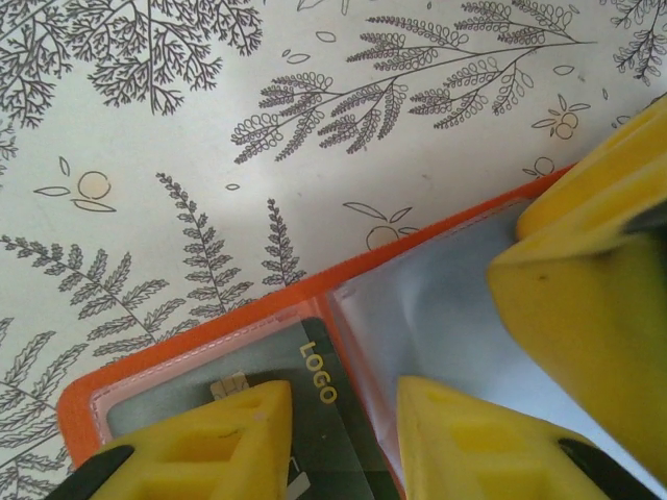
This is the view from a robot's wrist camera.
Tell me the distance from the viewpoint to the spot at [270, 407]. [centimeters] 7.6 cm.
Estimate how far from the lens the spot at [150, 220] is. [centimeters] 10.0 cm.
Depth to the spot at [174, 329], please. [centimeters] 9.8 cm.
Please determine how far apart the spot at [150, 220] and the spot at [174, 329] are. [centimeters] 2.8 cm.
